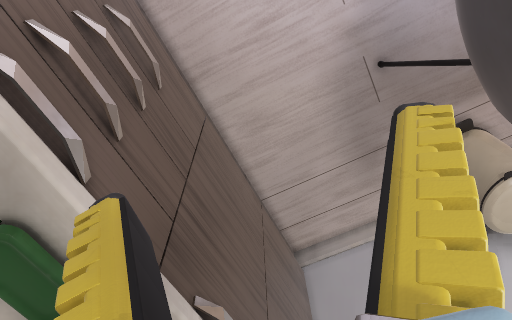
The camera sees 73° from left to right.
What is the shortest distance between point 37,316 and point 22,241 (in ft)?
0.458

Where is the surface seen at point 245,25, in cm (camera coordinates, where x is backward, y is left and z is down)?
(-118.5, 3.6, -46.2)

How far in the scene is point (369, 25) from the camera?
1.192 m

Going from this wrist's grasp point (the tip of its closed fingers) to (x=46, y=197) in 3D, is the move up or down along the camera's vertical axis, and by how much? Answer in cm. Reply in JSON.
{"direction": "down", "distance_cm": 3.8}

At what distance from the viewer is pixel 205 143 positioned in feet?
3.483

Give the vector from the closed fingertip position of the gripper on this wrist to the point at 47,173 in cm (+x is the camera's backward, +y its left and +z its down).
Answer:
(-27.3, 25.2, 0.8)

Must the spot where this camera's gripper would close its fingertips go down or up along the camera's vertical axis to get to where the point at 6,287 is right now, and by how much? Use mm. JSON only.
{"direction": "down", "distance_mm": 164}

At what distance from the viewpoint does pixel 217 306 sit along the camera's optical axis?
25.23 inches

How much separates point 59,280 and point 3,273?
0.073 metres

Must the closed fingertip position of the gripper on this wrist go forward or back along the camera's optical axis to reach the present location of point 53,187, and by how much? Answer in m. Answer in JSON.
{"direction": "forward", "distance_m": 0.280}

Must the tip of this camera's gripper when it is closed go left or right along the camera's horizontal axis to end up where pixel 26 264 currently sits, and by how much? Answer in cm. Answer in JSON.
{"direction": "left", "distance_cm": 29.9}

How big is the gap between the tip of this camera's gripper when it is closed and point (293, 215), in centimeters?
146.1

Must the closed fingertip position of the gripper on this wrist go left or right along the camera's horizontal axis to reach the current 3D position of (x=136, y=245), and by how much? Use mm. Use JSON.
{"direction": "left", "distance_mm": 41}

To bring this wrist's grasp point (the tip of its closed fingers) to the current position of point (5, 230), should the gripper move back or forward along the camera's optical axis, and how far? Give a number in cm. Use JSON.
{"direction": "forward", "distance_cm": 28.3}

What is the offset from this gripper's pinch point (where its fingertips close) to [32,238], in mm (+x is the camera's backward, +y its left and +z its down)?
(-303, 289, 92)

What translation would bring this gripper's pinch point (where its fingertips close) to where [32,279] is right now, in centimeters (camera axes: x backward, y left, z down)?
(-32.0, 30.0, 15.1)

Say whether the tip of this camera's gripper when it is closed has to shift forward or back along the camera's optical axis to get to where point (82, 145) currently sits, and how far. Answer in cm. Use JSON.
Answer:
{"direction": "forward", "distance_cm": 34.0}

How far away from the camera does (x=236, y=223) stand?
39.79 inches

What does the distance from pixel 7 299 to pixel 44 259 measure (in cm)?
9.4

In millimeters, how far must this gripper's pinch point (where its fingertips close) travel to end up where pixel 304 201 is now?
1423
